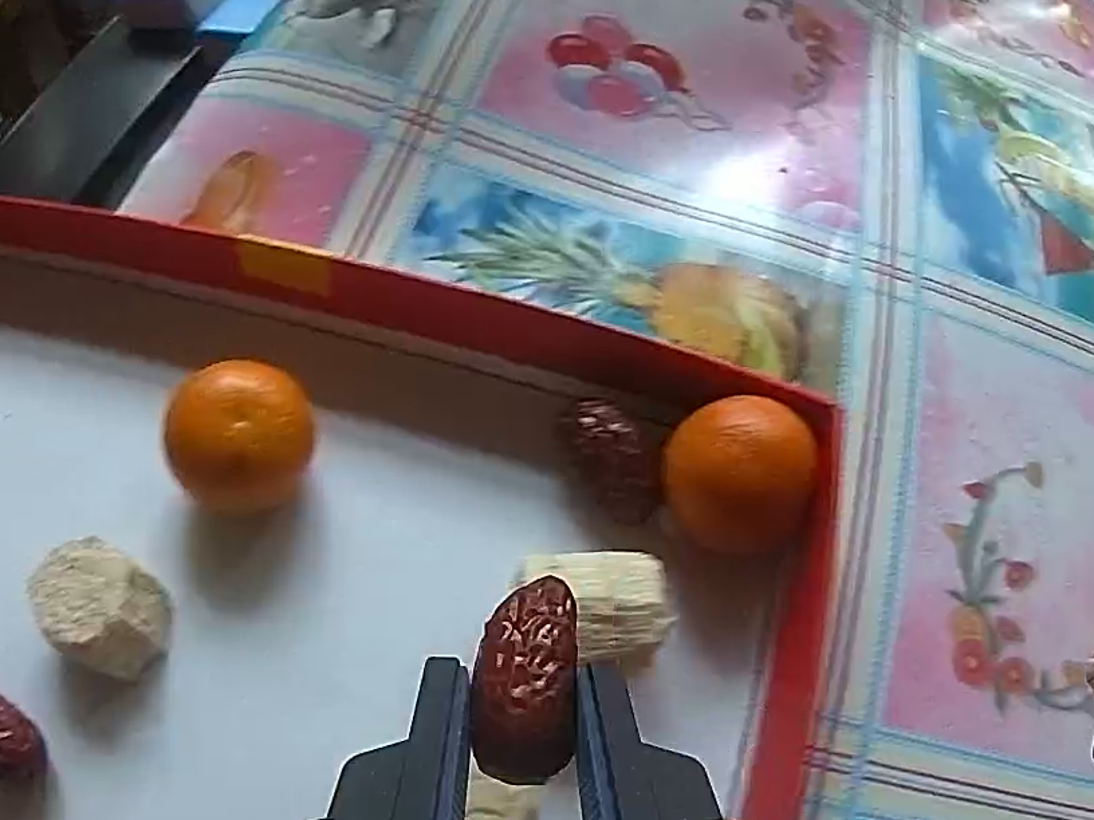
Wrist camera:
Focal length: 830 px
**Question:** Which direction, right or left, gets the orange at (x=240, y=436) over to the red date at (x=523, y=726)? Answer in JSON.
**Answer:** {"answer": "right"}

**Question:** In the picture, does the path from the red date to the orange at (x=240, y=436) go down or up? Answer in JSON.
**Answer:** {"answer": "up"}

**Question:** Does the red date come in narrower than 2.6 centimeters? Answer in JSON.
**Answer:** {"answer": true}

